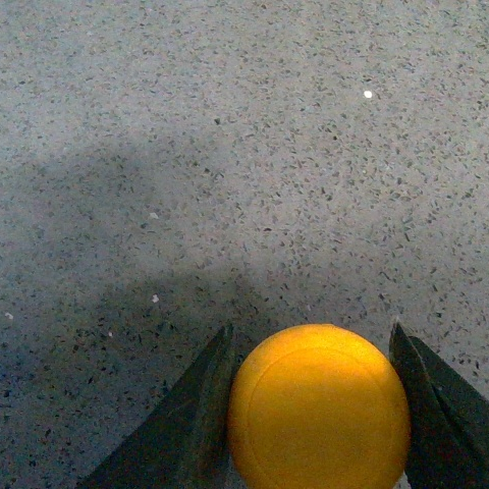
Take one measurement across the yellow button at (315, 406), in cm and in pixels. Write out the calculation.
True size ≈ 3.6 cm
Endpoints: (229, 406), (406, 406)
Size in pixels = 406 − 229 = 177 px
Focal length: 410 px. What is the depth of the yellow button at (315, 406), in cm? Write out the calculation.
Depth = focal length × true size / size in pixels = 410 × 3.6 / 177 = 8.3 cm
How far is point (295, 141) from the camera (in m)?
0.192
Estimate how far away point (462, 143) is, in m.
0.186
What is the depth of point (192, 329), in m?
0.156
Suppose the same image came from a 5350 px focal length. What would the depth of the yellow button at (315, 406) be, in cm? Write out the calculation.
Depth = focal length × true size / size in pixels = 5350 × 3.6 / 177 = 108.8 cm
